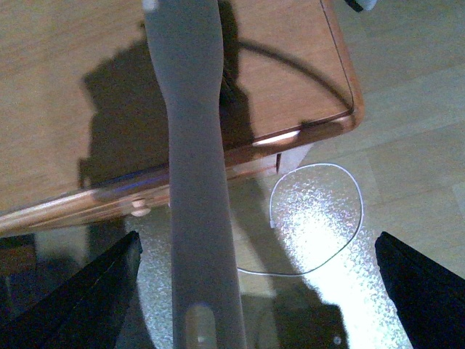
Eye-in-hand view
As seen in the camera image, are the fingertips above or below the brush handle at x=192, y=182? In the camera image, the fingertips are below the brush handle at x=192, y=182.
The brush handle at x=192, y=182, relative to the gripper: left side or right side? My answer: left.
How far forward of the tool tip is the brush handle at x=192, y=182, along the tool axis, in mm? Something like 17 millimetres.
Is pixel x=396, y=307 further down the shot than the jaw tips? Yes.
